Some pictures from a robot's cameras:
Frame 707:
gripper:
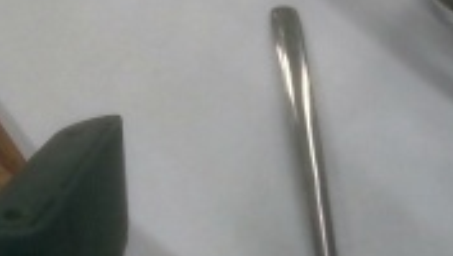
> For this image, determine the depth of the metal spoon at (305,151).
approx. 6.9 inches
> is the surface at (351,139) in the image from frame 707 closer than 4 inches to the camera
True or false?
false
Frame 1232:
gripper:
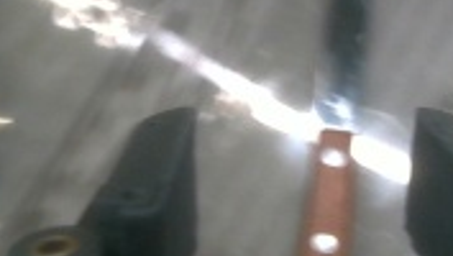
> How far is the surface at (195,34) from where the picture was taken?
approx. 8.3 inches
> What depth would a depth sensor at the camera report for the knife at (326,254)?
approx. 7.1 inches
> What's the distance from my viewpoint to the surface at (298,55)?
approx. 7.9 inches
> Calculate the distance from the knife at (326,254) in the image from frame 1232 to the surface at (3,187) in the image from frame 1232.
approx. 4.6 inches
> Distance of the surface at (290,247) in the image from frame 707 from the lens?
approx. 6.6 inches
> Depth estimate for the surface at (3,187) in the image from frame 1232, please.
approx. 8.1 inches
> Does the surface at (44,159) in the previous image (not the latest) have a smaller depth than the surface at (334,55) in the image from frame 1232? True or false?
true
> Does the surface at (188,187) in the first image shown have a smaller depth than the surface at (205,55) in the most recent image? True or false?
true
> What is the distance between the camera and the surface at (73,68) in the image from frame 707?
approx. 7.7 inches
